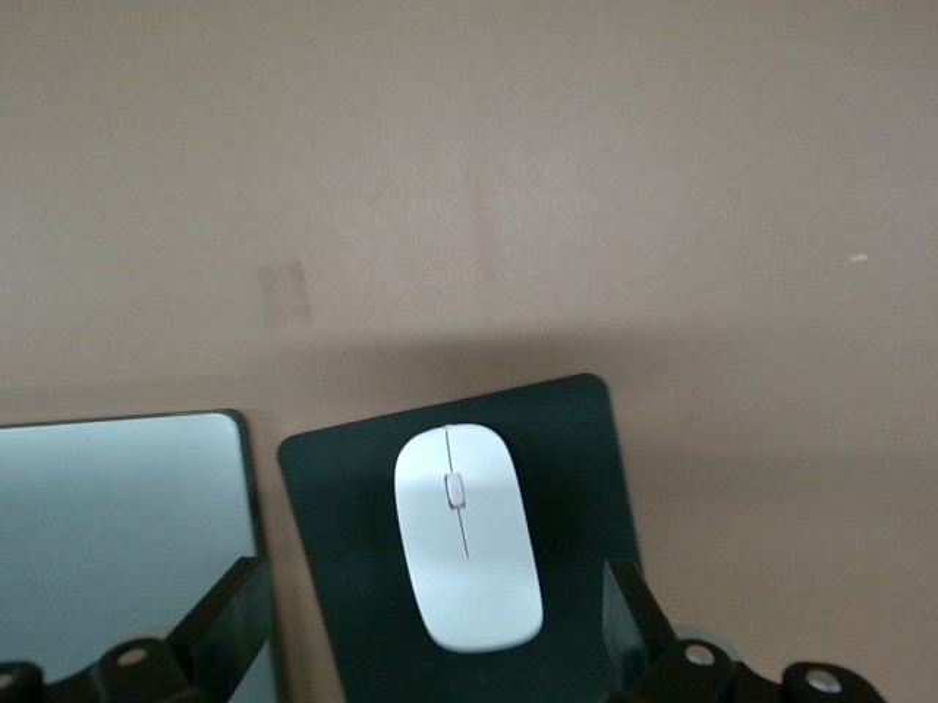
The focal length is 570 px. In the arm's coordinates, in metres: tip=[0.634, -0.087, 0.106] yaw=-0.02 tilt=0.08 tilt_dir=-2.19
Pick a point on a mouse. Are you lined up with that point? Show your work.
Mouse: pixel (458, 491)
Spot straight below the gripper: (462, 454)
Gap right in the picture ≈ -0.002 m
Gap up in the picture ≈ -0.016 m
Picture right, in the arm's axes = (cos(yaw), sin(yaw)) = (cos(-0.02), sin(-0.02)) = (1.000, -0.020)
Picture up, in the arm's axes = (-sin(yaw), cos(yaw)) = (0.020, 1.000)
Move = gap right × picture right + gap up × picture up = -0.002 × (1.000, -0.020) + (-0.016) × (0.020, 1.000) = (-0.002, -0.016) m
Target = tip + move = (0.634, -0.087) + (-0.002, -0.016) = (0.632, -0.103) m
Distance to move = √((-0.002)² + (-0.016)²) = 0.016 m
Lined up (within 0.02 m)? 0.016 < 0.02, so yes
